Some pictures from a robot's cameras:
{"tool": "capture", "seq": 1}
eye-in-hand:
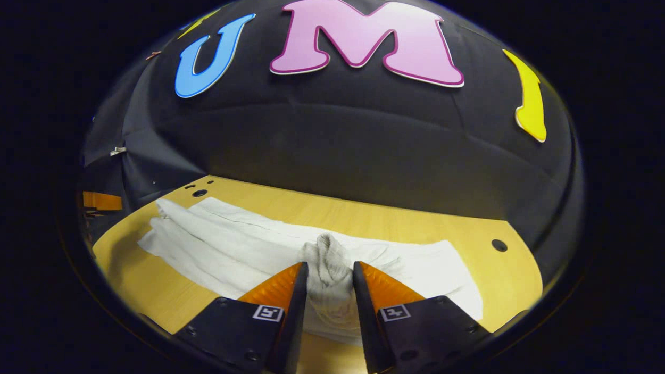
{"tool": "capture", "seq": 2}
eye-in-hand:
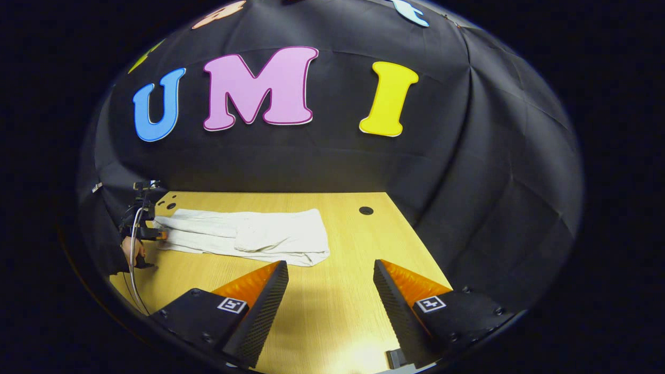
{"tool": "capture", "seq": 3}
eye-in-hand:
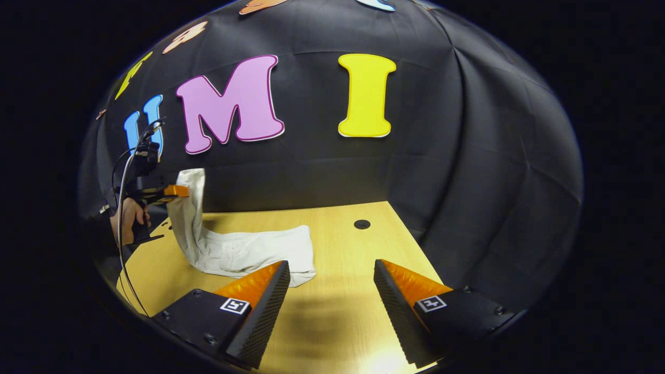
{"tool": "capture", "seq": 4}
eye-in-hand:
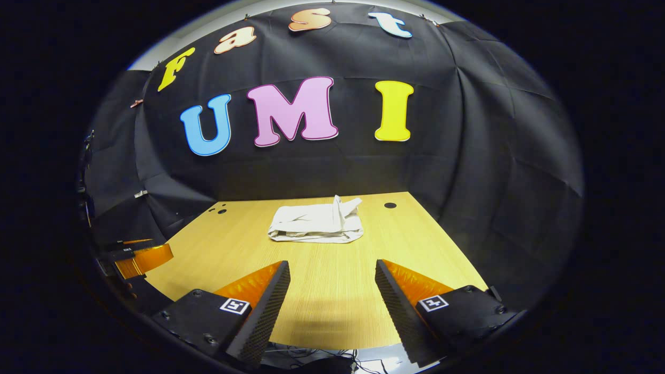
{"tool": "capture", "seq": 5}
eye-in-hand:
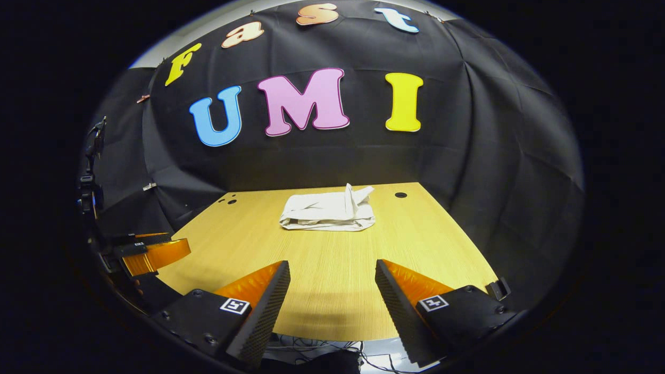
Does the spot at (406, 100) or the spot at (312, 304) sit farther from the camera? The spot at (406, 100)
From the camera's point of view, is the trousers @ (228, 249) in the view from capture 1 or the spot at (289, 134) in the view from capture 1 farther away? The spot at (289, 134) in the view from capture 1
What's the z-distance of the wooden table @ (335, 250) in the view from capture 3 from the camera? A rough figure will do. Approximately 45 centimeters
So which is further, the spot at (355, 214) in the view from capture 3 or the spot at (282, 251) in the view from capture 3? The spot at (355, 214) in the view from capture 3
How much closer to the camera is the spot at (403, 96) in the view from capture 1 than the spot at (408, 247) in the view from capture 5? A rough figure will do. 17 centimeters
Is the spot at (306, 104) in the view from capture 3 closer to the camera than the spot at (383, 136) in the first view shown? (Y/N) N
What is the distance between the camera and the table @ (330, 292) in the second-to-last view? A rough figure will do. Approximately 34 centimeters
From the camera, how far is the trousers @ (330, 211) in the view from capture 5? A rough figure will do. Approximately 57 centimeters
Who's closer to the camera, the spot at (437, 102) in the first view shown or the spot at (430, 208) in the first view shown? The spot at (437, 102) in the first view shown
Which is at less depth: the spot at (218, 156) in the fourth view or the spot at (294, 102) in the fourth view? The spot at (294, 102) in the fourth view
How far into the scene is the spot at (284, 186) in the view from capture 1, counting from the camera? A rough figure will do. Approximately 48 centimeters
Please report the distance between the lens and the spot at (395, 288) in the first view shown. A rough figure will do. Approximately 9 centimeters
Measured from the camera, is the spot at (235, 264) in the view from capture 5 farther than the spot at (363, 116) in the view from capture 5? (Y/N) N
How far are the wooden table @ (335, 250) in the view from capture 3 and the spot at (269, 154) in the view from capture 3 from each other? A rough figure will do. Approximately 38 centimeters
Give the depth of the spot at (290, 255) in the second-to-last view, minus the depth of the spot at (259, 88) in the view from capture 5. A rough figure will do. -8 centimeters
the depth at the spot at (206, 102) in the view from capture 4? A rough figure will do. Approximately 53 centimeters
